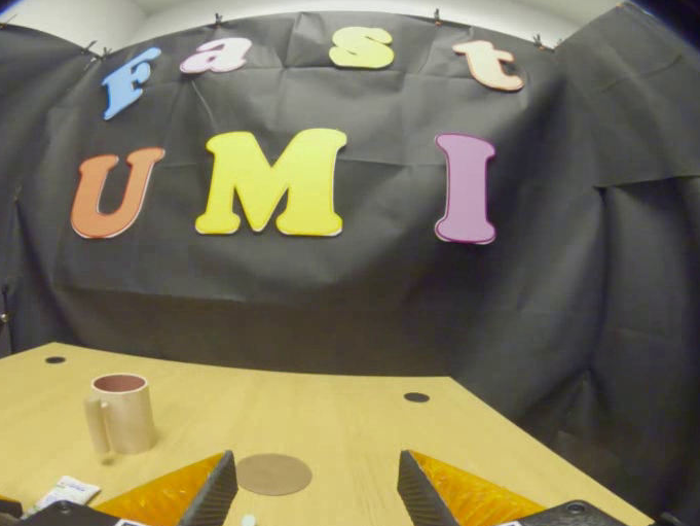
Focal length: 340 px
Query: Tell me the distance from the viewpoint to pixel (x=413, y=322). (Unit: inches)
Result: The depth is 28.8 inches.
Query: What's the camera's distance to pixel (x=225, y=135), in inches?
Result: Approximately 31.6 inches.
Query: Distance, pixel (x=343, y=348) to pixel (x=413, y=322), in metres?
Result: About 0.175 metres apart.
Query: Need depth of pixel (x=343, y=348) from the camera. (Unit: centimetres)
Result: Looks like 73.6 centimetres.
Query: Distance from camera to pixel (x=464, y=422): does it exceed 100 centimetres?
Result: no
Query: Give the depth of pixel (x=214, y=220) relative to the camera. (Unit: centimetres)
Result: Maybe 76.3 centimetres.
